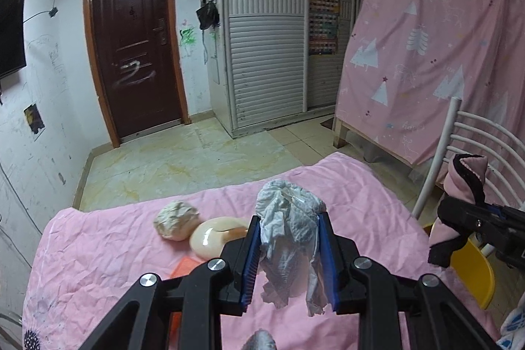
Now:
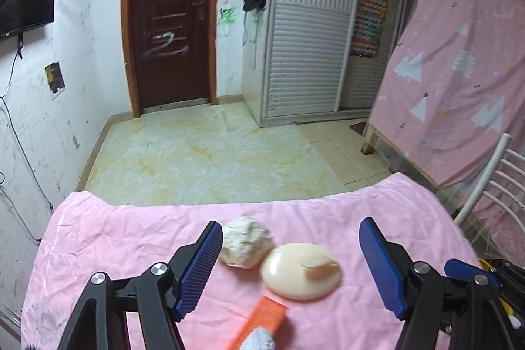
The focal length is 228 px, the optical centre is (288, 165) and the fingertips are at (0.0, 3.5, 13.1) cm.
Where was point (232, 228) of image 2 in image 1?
[166, 208]
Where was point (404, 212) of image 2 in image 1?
[326, 183]
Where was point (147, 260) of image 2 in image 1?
[112, 245]
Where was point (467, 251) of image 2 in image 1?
[398, 210]
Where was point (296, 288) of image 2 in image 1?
[216, 251]
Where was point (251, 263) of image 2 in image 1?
[181, 235]
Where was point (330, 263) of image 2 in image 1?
[239, 227]
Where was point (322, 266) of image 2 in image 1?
[232, 229]
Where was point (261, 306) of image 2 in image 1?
[181, 263]
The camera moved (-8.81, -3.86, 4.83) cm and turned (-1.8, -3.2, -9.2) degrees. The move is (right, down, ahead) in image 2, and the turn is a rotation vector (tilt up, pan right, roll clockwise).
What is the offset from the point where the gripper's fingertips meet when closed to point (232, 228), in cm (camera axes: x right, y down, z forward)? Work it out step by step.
In image 1: (166, 208)
Lens distortion: too large to triangulate
Depth by eye ≈ 20.7 cm
Right of the camera ≈ -5.4 cm
Down from the camera ≈ 6.0 cm
From the fingertips = (right, down, depth) − fingertips = (-5.4, 6.0, 20.7) − (0.0, 3.5, 13.1) = (-5.4, 2.5, 7.6) cm
Between the fingers? no
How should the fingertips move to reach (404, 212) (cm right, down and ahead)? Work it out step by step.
In image 1: (326, 183)
Lens distortion: too large to triangulate
Depth by eye ≈ 27.5 cm
Right of the camera ≈ 15.7 cm
Down from the camera ≈ 6.4 cm
From the fingertips = (right, down, depth) − fingertips = (15.7, 6.4, 27.5) − (0.0, 3.5, 13.1) = (15.7, 2.9, 14.4) cm
Between the fingers? no
